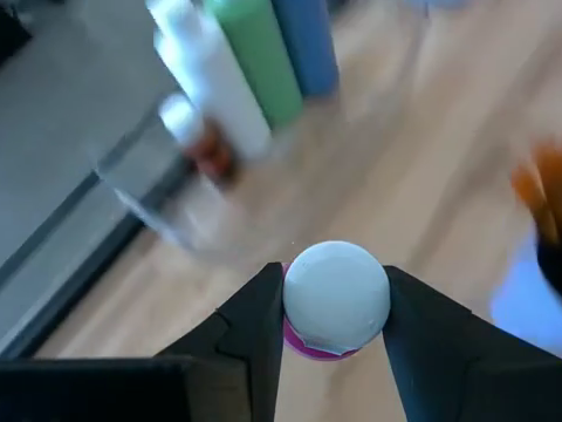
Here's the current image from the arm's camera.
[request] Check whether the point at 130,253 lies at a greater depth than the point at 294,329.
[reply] Yes.
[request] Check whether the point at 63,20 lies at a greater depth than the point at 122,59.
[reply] Yes.
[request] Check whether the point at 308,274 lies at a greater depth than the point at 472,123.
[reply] No.
